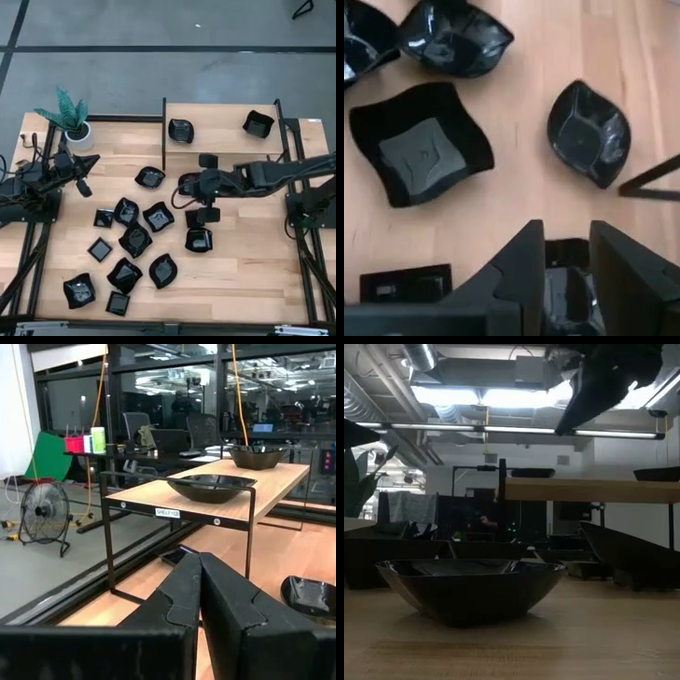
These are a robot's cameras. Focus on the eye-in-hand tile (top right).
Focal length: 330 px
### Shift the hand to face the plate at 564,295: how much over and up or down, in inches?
0.7 inches right, then 4.8 inches down

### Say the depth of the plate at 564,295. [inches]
10.5 inches

